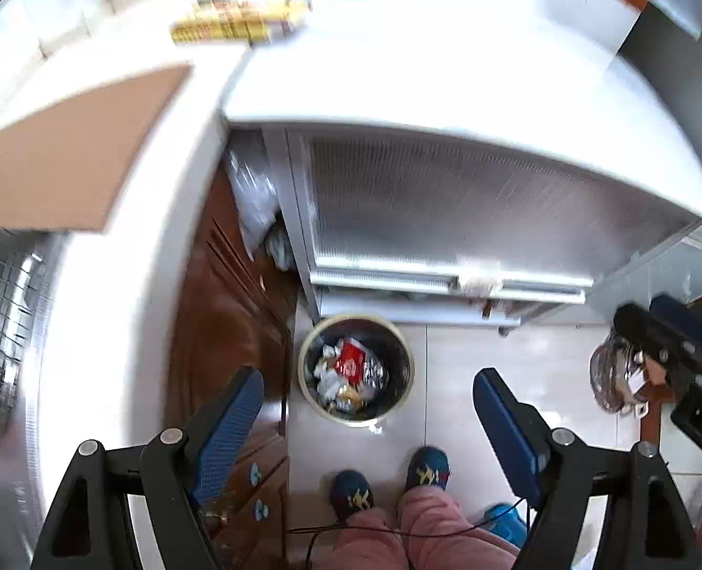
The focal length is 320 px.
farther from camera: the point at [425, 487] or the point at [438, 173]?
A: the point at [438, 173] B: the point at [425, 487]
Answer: B
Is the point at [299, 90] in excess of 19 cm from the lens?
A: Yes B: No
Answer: A
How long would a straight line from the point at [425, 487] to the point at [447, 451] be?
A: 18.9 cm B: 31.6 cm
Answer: A
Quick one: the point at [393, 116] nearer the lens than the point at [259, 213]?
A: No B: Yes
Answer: B
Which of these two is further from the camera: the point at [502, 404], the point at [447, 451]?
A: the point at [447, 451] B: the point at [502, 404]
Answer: A
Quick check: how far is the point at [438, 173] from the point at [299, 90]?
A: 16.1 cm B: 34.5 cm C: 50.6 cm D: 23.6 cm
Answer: A
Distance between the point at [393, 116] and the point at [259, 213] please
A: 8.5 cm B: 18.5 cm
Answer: B
